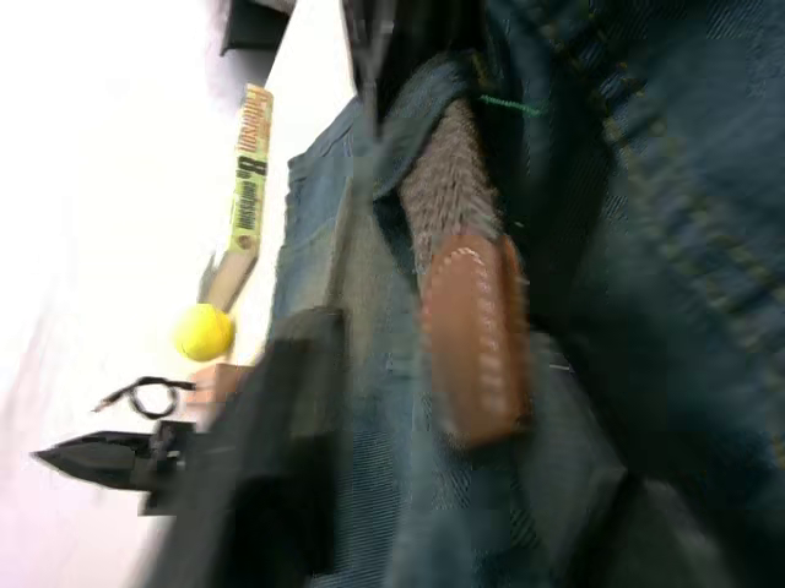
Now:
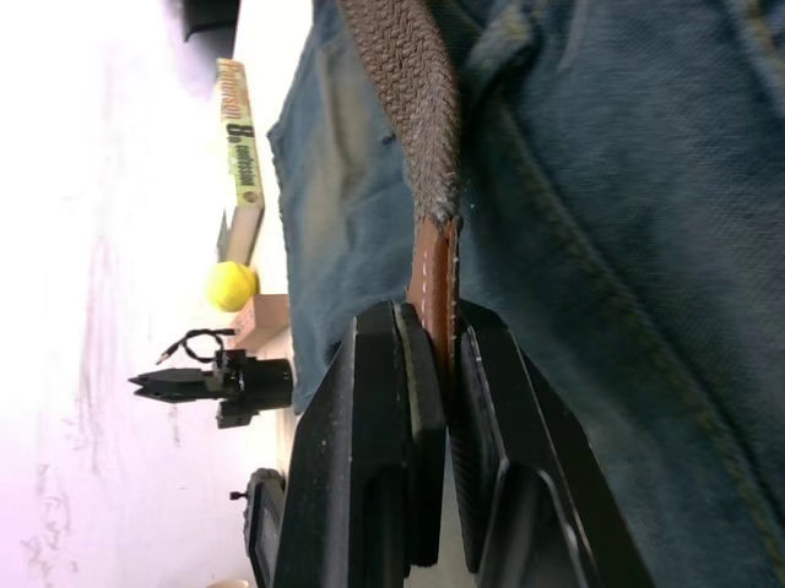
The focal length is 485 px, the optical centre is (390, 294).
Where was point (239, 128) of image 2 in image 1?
[252, 162]
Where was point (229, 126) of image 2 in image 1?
[242, 159]
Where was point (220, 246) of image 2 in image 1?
[202, 284]
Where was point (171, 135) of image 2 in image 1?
[182, 149]
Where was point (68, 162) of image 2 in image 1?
[63, 156]
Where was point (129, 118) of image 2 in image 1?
[142, 122]
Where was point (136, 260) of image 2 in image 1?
[109, 278]
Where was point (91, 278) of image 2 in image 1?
[52, 289]
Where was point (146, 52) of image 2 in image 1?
[179, 57]
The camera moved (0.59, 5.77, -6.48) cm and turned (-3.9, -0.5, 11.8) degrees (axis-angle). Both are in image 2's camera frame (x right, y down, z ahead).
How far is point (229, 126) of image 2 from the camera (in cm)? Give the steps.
In image 1: (242, 159)
Lens distortion: small
Corrected for the turn = (242, 159) rotated by (3.9, 0.5, -11.8) degrees = (216, 157)
Shift in y = 157 - 126 = 31 px
Pixels from centre = 157 - 294 = -137 px
Depth = (focal length * move down - pixels from centre * move ahead) / shift = (485 * 5.77 - (-137) * (-6.48)) / 31 = (2798.45 - 887.76) / 31 = 1910.69 / 31 = 61.6 cm
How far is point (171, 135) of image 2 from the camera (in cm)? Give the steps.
In image 1: (182, 149)
Lens distortion: small
Corrected for the turn = (182, 149) rotated by (3.9, 0.5, -11.8) degrees = (154, 160)
Shift in y = 160 - 135 = 25 px
Pixels from centre = 160 - 294 = -134 px
Depth = (focal length * move down - pixels from centre * move ahead) / shift = (485 * 5.77 - (-134) * (-6.48)) / 25 = (2798.45 - 868.32) / 25 = 1930.13 / 25 = 77.2 cm
